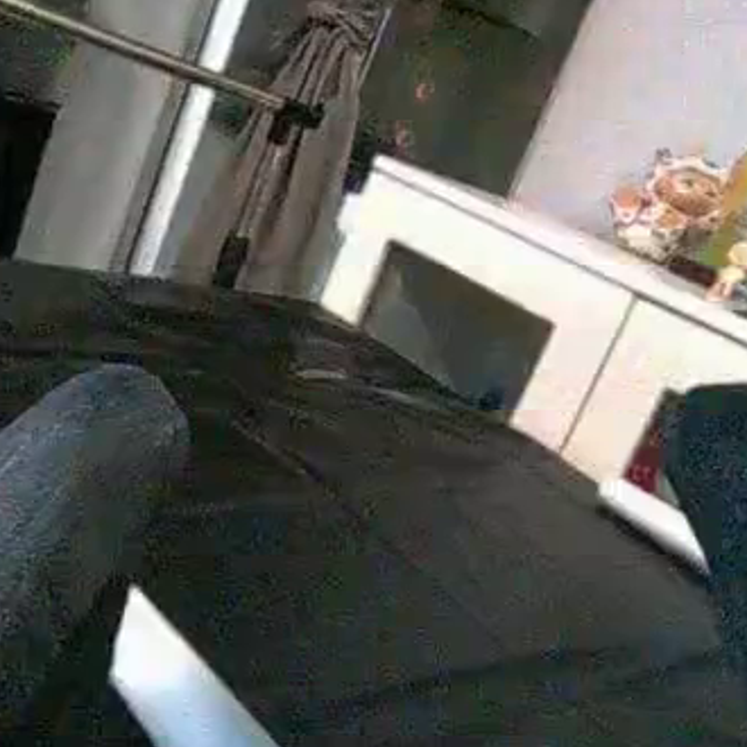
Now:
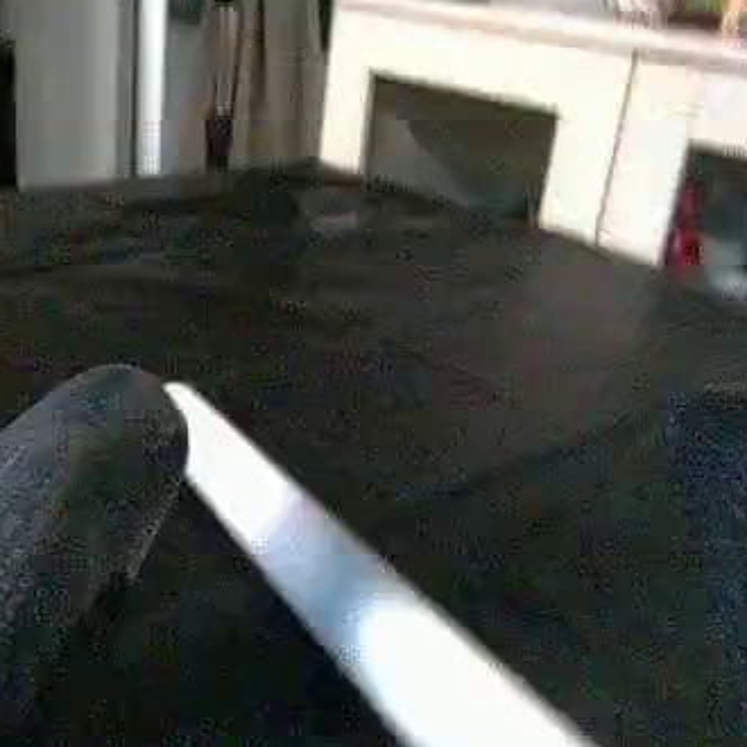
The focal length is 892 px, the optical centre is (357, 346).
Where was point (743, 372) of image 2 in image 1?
[673, 625]
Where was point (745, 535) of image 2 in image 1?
on the gripper
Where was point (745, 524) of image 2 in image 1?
on the gripper
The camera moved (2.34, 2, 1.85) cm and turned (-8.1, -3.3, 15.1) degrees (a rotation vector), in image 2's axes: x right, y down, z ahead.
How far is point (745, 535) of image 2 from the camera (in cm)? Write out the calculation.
In image 1: it moves with the camera, so can't triangulate
Depth by eye ≈ 8.5 cm
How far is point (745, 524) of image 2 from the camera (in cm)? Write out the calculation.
In image 1: it moves with the camera, so can't triangulate
Depth by eye ≈ 8.5 cm
